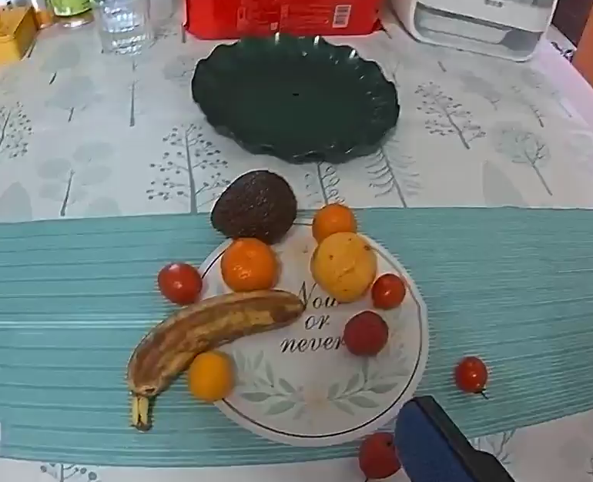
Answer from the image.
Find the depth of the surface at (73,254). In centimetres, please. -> about 38.9 centimetres
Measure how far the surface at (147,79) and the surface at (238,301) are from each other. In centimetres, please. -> about 35.5 centimetres
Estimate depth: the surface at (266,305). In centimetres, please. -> about 35.0 centimetres
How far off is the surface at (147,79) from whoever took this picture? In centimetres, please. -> about 55.4 centimetres
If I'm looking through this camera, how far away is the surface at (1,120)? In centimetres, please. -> about 48.9 centimetres
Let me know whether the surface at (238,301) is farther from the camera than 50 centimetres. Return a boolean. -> false
